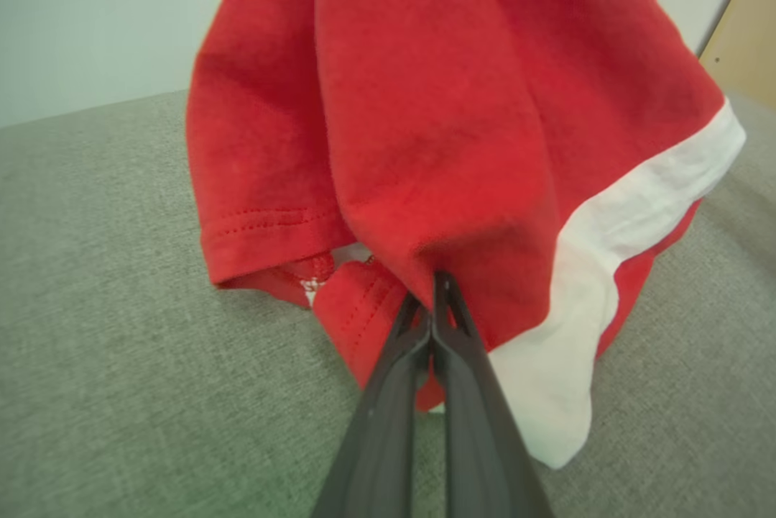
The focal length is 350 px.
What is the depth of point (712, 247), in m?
0.19
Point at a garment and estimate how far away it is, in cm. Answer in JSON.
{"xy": [495, 137], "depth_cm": 9.9}
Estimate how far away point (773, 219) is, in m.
0.23
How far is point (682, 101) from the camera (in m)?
0.13
